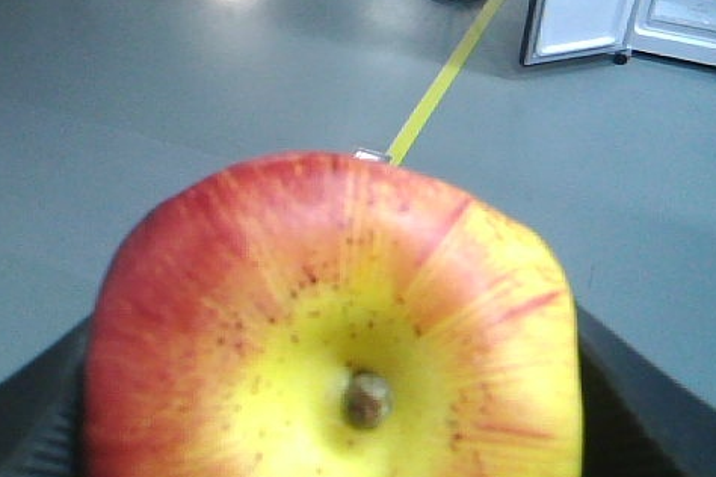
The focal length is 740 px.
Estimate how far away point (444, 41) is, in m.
2.657
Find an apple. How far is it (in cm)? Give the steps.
Location: (334, 344)
Opposite edges: (88, 350), (576, 350)
Size in the image = 576 - 88 = 488 px
Physical size: about 6.0 cm
Distance = focal length * physical size / size in the image = 740 * 6.0 / 488 = 9.1 cm
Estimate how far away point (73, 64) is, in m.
2.539
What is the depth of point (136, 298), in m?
0.092
